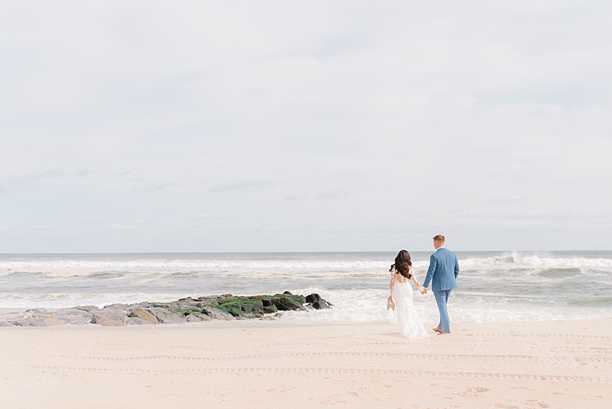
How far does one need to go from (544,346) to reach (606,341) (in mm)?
1227

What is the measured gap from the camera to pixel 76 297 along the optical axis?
64.7ft

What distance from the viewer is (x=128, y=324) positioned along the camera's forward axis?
12086 mm

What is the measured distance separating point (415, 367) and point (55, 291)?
22053mm

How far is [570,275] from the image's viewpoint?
94.0 ft

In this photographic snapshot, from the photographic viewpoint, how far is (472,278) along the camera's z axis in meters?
26.8

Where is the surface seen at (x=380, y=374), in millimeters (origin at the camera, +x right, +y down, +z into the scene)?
(910, 2079, 5543)

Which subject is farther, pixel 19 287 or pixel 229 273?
pixel 229 273

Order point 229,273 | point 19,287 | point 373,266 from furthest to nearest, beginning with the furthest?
1. point 373,266
2. point 229,273
3. point 19,287

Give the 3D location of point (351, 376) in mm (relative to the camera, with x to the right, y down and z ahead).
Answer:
(547, 2067, 5434)

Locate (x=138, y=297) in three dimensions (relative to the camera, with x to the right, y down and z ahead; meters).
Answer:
(-7.21, 4.01, 19.44)

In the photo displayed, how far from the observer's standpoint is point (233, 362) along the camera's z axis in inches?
257

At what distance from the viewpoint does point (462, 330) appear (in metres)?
8.86

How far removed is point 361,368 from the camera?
5.80 metres

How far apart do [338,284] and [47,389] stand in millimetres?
20387

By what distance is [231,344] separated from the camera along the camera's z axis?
8.40 m

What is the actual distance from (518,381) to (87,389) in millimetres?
4943

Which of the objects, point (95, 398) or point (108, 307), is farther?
point (108, 307)

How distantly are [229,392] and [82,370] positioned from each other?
2.65m

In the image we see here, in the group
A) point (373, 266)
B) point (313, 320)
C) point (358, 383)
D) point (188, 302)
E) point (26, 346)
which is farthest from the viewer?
point (373, 266)

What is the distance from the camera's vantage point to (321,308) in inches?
623

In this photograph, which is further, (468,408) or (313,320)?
(313,320)

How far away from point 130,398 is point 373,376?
8.99ft
